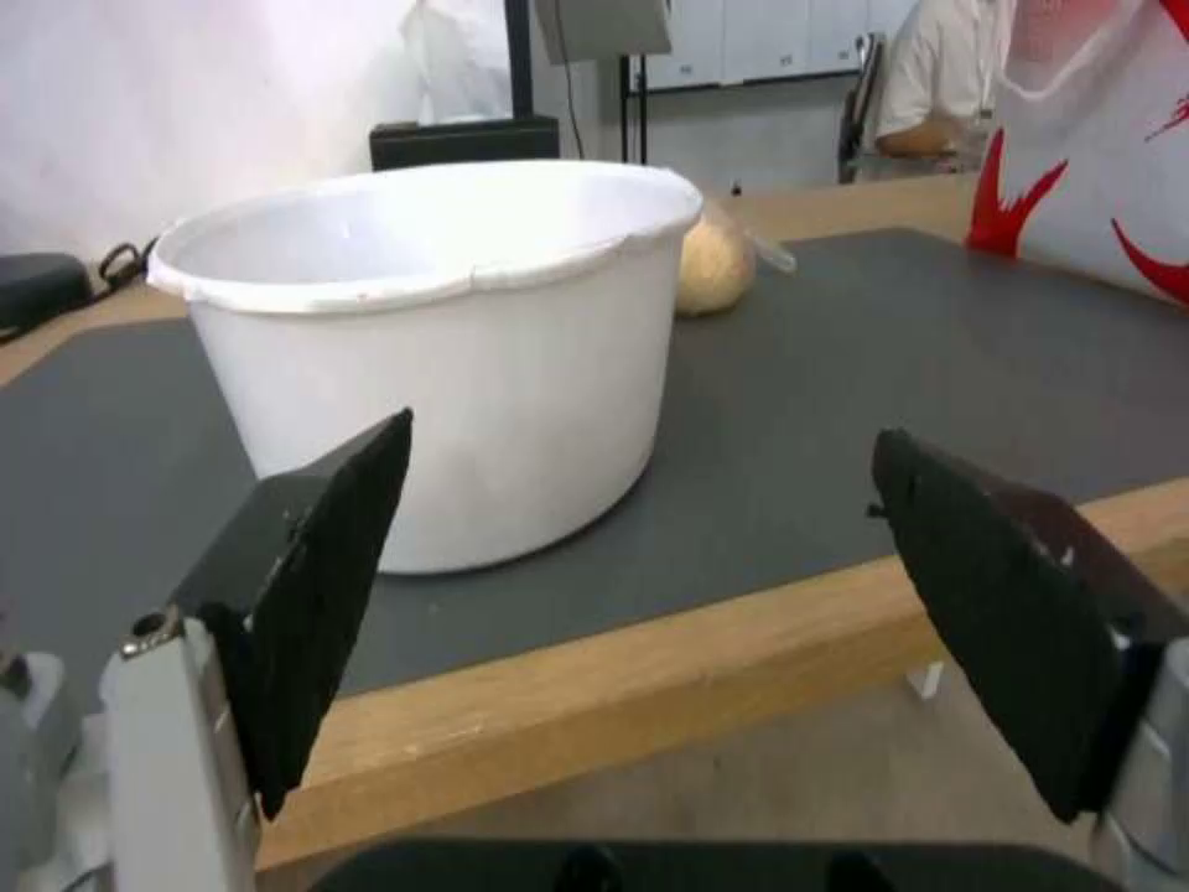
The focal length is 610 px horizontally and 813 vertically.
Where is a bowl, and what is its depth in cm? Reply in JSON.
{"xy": [434, 347], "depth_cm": 19.2}
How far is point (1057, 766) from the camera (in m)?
0.08
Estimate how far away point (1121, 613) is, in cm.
7.5
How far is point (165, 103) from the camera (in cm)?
65.9
